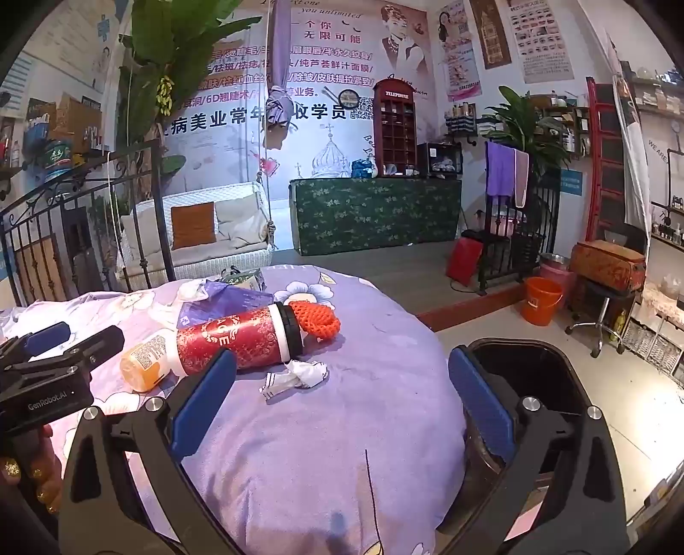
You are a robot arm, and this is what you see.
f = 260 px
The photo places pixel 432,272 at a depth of 1.99 meters.
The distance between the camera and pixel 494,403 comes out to 0.07 meters.
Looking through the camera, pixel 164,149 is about 1.85 meters away.
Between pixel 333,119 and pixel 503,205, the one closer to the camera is pixel 503,205.
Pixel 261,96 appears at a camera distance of 2.20 meters.
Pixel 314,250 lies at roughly 2.52 meters from the camera.
